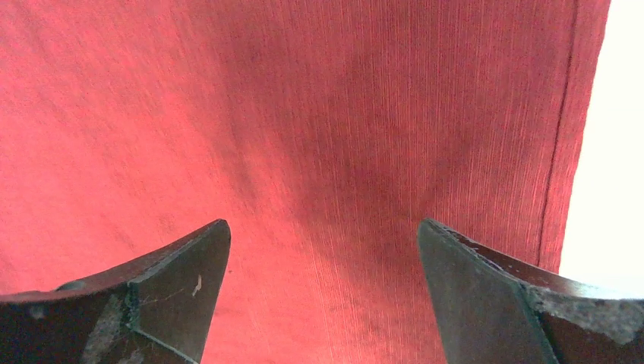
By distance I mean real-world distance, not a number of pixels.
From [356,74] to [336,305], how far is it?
128 millimetres

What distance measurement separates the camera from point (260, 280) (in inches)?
7.76

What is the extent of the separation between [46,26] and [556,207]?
0.26 meters

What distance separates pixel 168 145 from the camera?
0.573 ft

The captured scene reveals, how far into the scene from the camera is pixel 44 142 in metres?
0.20

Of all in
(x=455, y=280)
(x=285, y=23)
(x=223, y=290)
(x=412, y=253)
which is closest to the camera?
(x=455, y=280)

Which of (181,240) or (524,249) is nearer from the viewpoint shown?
(181,240)

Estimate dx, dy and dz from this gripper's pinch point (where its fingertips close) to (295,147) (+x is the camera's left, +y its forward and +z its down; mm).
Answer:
(13, 6, -36)

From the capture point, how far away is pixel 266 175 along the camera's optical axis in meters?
0.17

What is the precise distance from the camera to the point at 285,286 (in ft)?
0.64

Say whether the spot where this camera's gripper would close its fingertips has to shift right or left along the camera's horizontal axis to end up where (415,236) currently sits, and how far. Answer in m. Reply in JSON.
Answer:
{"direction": "right", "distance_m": 0.044}

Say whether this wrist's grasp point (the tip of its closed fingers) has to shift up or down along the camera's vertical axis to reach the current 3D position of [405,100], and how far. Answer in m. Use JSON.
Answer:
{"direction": "up", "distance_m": 0.053}

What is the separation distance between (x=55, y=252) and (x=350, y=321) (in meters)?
0.23

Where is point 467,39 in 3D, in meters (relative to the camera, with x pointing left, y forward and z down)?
(-0.052, 0.119, -0.054)

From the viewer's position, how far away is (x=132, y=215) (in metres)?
0.20

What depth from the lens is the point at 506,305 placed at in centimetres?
7.7

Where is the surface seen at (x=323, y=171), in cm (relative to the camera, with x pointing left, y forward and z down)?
(0.1, 15.6, -0.7)

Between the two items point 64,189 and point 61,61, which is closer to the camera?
point 61,61

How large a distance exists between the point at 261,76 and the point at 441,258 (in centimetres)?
10.6

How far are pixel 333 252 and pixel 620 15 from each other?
14.6cm

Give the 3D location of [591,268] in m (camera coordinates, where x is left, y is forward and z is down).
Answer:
(-0.116, 0.141, 0.036)

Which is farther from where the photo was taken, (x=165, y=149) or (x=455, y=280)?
(x=165, y=149)

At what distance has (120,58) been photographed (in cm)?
16.1

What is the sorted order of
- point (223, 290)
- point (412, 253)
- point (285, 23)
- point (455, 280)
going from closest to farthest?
point (455, 280)
point (285, 23)
point (412, 253)
point (223, 290)

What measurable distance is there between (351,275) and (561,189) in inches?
4.12

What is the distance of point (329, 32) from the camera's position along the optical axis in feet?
0.43

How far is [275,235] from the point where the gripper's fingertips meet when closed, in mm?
42
